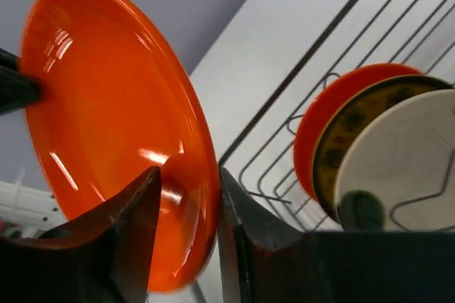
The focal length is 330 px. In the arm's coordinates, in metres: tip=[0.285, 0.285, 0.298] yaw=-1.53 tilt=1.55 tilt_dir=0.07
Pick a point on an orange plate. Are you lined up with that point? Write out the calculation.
Orange plate: at (119, 113)
Spot straight below the gripper: (399, 284)
Error right in the image ≈ -0.023 m
Error up in the image ≈ 0.033 m
Image right, in the arm's axes = (cos(yaw), sin(yaw)) = (cos(-1.53), sin(-1.53)) = (0.041, -0.999)
Image up, in the arm's axes = (-sin(yaw), cos(yaw)) = (0.999, 0.041)
Move = error right × image right + error up × image up = -0.023 × (0.041, -0.999) + 0.033 × (0.999, 0.041) = (0.032, 0.024) m
Goal = tip + move = (0.285, 0.285) + (0.032, 0.024) = (0.317, 0.309) m
Length of the move = √(0.032² + 0.024²) = 0.040 m
Lined up (within 0.02 m)? 0.040 ≥ 0.02, so no
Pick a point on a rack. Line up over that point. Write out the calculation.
Rack: at (400, 18)
Spot straight below the gripper: (399, 284)
Error right in the image ≈ 0.112 m
Error up in the image ≈ 0.303 m
Image right, in the arm's axes = (cos(yaw), sin(yaw)) = (cos(-1.53), sin(-1.53)) = (0.041, -0.999)
Image up, in the arm's axes = (-sin(yaw), cos(yaw)) = (0.999, 0.041)
Move = error right × image right + error up × image up = 0.112 × (0.041, -0.999) + 0.303 × (0.999, 0.041) = (0.307, -0.099) m
Goal = tip + move = (0.285, 0.285) + (0.307, -0.099) = (0.592, 0.186) m
Length of the move = √(0.307² + (-0.099)²) = 0.323 m
Already lined up (within 0.02 m)? 0.323 ≥ 0.02, so no
